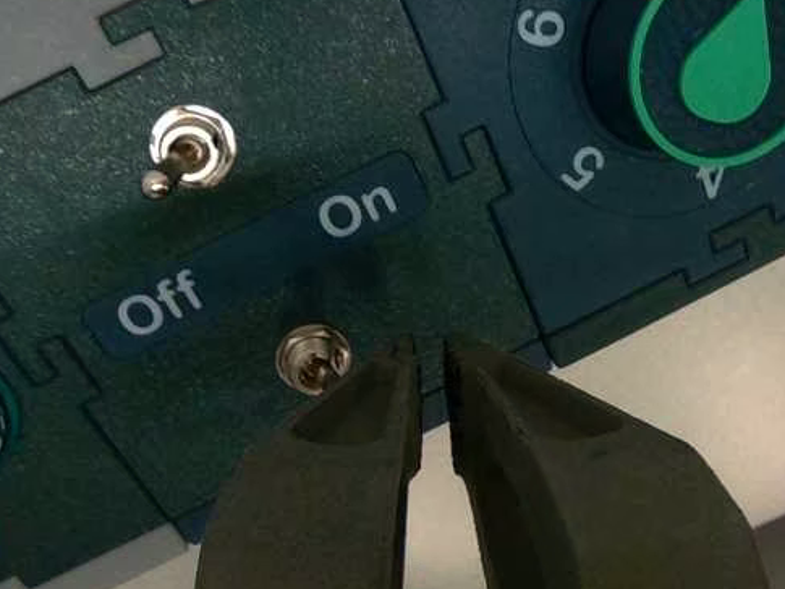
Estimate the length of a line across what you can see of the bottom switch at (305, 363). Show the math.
Actual size ≈ 1.6 cm
Endpoints: (286, 383), (339, 331)
Size in pixels = √((339 − 286)² + (383 − 331)²) = 74 px
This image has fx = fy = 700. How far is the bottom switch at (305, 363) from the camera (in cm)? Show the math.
Distance = focal length × actual size ÷ size in pixels = 700 × 1.6 ÷ 74 = 15.1 cm
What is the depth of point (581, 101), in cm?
14.8
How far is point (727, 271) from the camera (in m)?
0.168
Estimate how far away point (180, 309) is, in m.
0.148
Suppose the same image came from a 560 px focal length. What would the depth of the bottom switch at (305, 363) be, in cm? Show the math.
Distance = focal length × actual size ÷ size in pixels = 560 × 1.6 ÷ 74 = 12.1 cm
